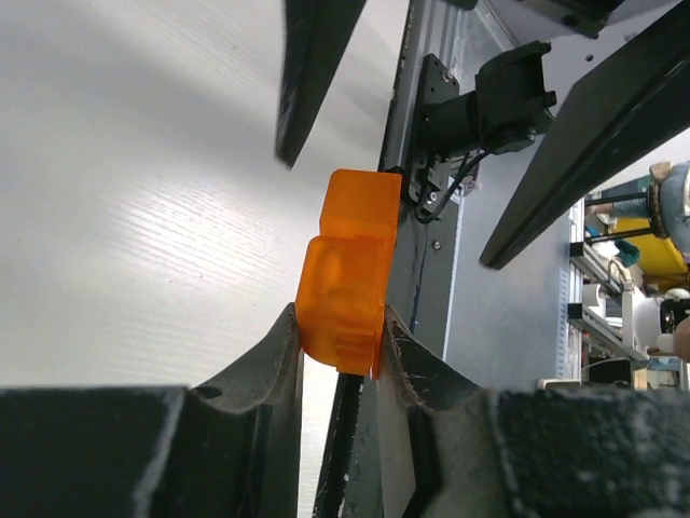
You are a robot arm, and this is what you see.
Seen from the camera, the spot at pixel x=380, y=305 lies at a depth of 4 in.
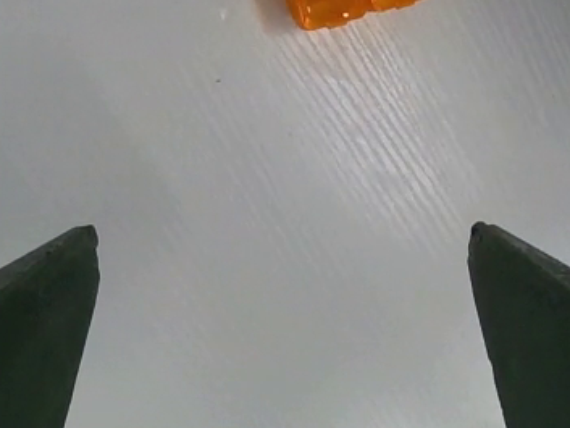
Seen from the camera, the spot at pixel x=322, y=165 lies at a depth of 11 in.
